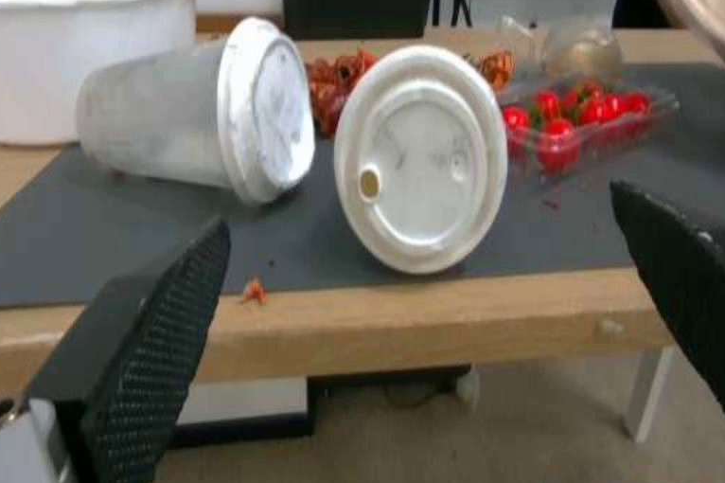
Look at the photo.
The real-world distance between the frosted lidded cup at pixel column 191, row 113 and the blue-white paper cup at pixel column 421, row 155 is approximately 14 cm.
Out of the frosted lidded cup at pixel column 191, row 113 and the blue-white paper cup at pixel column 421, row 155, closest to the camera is the blue-white paper cup.
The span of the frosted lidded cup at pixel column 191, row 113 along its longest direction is 16 cm.
